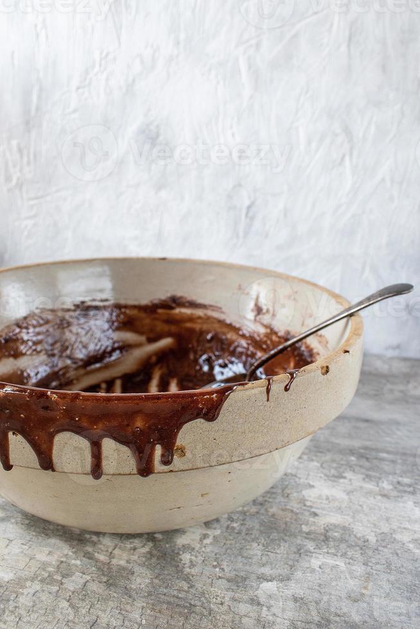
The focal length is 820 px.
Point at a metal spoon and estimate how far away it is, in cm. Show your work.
Location: (313, 330)
Edge pixels: (203, 387), (409, 284)
Size in pixels = sqrt((409 - 203)^2 + (387 - 284)^2) = 230 px
Physical size ≈ 16.5 cm
Depth = focal length * physical size / size in pixels = 820 * 16.5 / 230 = 58.8 cm
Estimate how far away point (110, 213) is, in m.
0.880
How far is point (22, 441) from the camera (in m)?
0.473
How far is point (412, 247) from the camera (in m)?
0.824
